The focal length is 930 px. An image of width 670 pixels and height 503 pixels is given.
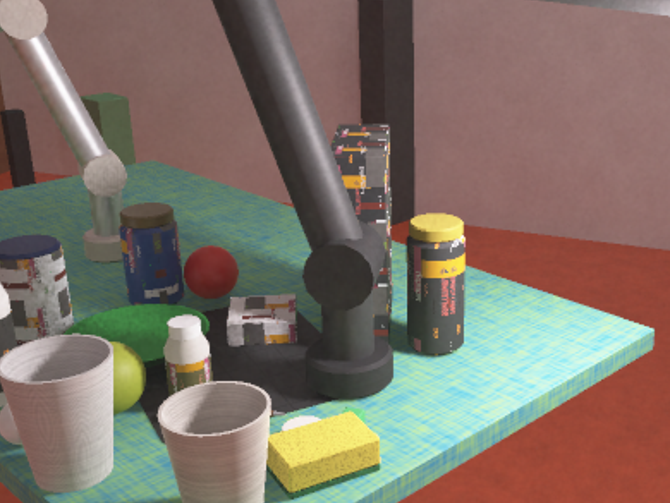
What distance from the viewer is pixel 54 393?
0.765 m

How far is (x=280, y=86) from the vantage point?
851 millimetres

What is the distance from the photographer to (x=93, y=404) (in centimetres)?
78.7

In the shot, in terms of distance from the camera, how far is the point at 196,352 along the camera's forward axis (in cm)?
90.8

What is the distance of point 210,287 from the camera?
1159 millimetres

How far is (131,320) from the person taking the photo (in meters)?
1.109

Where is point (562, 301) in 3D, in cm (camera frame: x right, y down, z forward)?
(28.5, 6.3, 113.8)

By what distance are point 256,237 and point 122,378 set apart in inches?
21.12

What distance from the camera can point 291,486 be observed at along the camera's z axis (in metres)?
0.773

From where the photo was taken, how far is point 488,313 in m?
1.113

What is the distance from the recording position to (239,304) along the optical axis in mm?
1099

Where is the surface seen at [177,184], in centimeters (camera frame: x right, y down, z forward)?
(-27.5, -11.8, 169.4)

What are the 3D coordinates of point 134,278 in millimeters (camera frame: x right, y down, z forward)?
(-238, 34, 1152)
